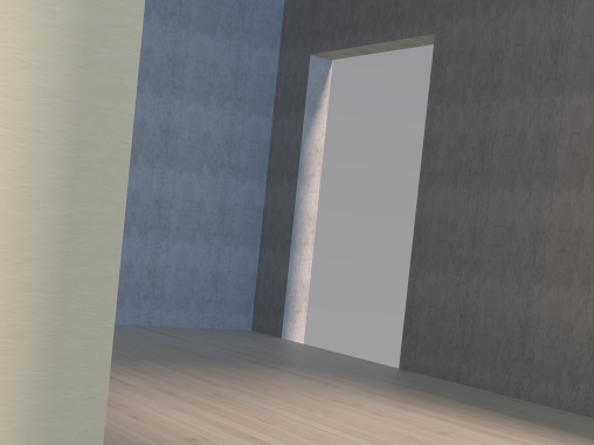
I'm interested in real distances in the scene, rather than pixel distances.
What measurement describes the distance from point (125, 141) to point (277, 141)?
20.0ft

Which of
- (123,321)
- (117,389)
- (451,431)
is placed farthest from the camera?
(123,321)

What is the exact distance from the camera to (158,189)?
7516 millimetres

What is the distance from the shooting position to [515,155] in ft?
18.5

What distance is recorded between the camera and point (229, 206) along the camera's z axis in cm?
781

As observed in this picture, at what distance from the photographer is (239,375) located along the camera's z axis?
530 centimetres

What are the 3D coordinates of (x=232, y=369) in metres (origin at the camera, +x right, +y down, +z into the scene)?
(-0.34, 0.78, 5.51)

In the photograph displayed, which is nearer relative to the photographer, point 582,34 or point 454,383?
point 582,34

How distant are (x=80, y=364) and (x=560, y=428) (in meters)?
3.25

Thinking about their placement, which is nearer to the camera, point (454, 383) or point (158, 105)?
point (454, 383)

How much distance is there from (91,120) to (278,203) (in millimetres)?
6011

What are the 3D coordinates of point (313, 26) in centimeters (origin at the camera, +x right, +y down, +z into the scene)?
(13, -140, 758)

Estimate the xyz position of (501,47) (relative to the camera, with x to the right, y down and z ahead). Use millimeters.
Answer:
(1145, -983, 5824)

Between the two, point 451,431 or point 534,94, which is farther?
point 534,94

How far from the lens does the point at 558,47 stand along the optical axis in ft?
17.8

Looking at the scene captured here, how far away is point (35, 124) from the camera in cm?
171

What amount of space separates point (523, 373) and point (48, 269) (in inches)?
160

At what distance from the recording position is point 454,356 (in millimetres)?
5885

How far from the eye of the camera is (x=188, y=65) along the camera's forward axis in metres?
7.60

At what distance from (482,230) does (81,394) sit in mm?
4273

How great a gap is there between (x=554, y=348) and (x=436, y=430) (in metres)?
1.30

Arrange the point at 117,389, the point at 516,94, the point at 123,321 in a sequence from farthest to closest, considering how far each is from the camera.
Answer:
the point at 123,321, the point at 516,94, the point at 117,389

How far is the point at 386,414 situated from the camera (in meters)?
4.48
